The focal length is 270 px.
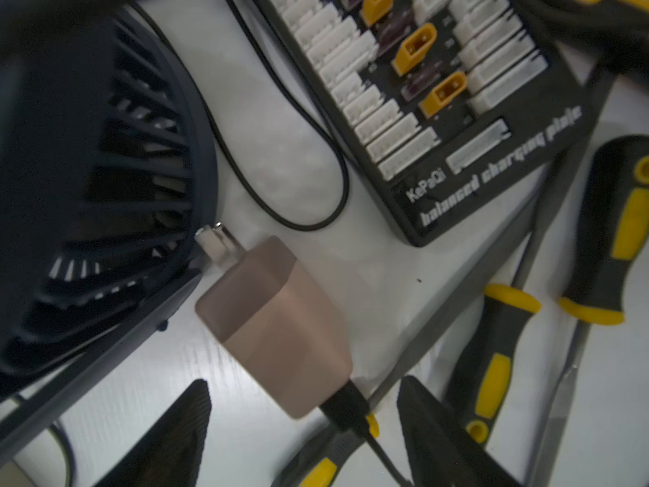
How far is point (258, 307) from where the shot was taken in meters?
0.08

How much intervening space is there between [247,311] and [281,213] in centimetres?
5.1

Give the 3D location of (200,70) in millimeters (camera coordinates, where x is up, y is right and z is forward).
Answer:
(68, -53, 110)

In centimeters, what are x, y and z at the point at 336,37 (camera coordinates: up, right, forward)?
(6.7, 0.4, 9.4)

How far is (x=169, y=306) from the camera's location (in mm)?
93

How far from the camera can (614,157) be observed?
0.11 m

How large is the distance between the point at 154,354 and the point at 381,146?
133 millimetres

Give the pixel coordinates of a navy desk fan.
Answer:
(42, 190)

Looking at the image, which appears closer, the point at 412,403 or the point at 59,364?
the point at 59,364

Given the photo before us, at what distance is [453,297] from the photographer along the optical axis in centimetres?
11.9

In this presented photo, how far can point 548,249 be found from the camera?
0.12 metres

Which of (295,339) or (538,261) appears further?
(538,261)

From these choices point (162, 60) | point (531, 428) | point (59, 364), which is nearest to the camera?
point (59, 364)

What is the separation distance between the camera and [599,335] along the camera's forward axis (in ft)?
0.41

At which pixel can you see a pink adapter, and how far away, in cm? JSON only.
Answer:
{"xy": [279, 325], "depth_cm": 8.0}

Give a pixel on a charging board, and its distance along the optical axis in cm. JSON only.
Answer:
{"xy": [443, 104], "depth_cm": 9.4}

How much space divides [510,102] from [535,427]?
0.13 m

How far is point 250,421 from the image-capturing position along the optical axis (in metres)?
0.13

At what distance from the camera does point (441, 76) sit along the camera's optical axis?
0.10m
